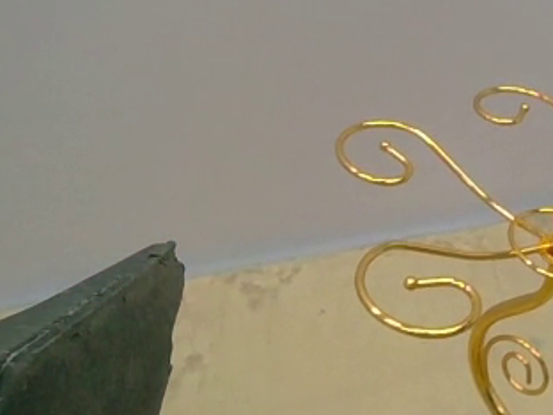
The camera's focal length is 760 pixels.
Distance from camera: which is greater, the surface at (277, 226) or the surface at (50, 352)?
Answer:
The surface at (277, 226).
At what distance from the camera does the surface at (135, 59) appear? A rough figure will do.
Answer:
~26 inches.
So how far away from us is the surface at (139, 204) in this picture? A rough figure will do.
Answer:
~30 inches.
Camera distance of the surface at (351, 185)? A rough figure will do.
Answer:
~32 inches.
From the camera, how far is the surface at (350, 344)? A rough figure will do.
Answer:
~29 inches.
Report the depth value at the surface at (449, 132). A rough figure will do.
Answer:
~31 inches.
